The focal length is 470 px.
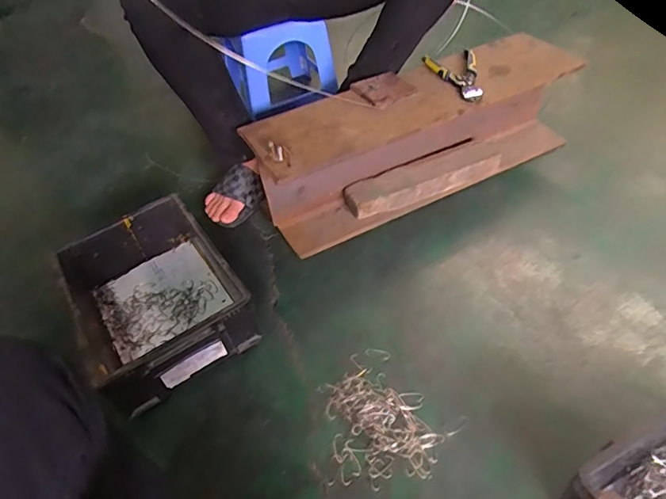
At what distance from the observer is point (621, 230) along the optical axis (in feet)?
2.987

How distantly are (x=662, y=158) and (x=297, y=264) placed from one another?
882 mm

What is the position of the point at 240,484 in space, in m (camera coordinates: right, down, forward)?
(-0.127, 0.322, 0.650)

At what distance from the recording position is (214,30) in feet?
3.357

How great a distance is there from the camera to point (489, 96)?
3.104 feet

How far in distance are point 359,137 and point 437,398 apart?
0.484 metres

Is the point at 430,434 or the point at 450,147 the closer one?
the point at 430,434

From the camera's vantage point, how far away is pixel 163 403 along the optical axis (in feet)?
2.414

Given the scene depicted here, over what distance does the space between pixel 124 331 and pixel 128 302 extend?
0.062 meters

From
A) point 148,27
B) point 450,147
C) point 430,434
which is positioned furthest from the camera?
point 450,147

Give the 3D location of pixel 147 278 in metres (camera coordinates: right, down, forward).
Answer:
(-0.364, 0.057, 0.929)

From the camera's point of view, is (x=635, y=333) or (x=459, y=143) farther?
(x=459, y=143)

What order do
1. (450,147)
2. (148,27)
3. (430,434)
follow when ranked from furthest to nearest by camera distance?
1. (450,147)
2. (148,27)
3. (430,434)

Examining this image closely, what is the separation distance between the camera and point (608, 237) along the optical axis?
2.961ft

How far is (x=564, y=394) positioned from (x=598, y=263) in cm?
28.4

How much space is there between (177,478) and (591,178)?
0.989 m

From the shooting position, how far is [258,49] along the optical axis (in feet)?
3.782

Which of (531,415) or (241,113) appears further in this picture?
(241,113)

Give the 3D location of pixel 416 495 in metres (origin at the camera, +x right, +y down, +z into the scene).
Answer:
(0.111, 0.326, 0.628)

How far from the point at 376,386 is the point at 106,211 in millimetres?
775

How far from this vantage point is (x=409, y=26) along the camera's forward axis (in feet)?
3.343

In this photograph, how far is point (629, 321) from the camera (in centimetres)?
78.4

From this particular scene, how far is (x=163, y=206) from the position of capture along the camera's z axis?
0.923 metres
